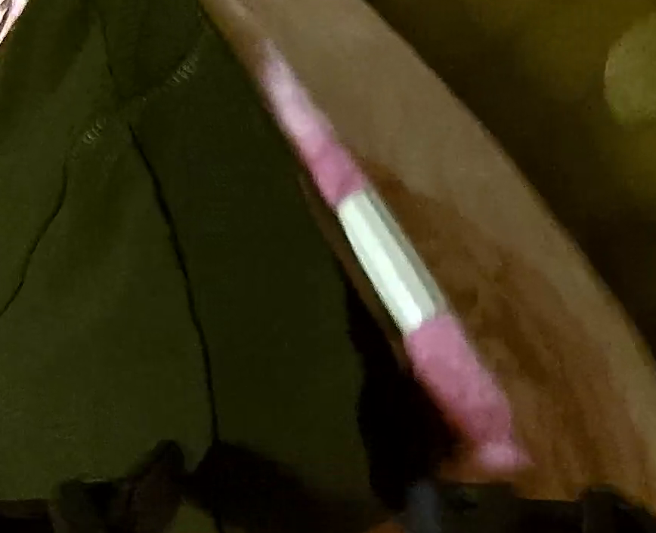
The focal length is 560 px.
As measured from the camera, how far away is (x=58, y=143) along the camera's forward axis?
28.2 centimetres

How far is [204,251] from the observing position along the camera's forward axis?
200 millimetres

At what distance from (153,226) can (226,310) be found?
54 mm

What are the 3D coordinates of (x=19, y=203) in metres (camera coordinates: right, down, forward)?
(-0.193, -0.044, 0.313)

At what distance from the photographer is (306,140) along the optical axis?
0.19 metres

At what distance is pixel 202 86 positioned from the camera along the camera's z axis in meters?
0.21

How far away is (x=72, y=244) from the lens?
0.26 meters

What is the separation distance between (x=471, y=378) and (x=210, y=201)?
0.11m

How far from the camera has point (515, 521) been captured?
8.4 cm

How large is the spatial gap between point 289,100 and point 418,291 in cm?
8.8

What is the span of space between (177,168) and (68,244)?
0.09 m

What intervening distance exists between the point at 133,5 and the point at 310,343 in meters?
0.20

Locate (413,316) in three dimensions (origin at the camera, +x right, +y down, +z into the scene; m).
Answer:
(0.025, 0.014, 0.163)

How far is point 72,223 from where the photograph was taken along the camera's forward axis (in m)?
0.26

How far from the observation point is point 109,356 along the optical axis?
0.23 m

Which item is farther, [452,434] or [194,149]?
[194,149]

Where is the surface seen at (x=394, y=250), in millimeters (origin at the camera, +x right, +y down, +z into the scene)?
(20, -5, 171)

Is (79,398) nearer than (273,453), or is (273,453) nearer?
(273,453)

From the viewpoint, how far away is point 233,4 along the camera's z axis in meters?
0.23

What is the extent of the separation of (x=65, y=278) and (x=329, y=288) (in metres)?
0.16

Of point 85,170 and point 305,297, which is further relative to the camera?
point 85,170
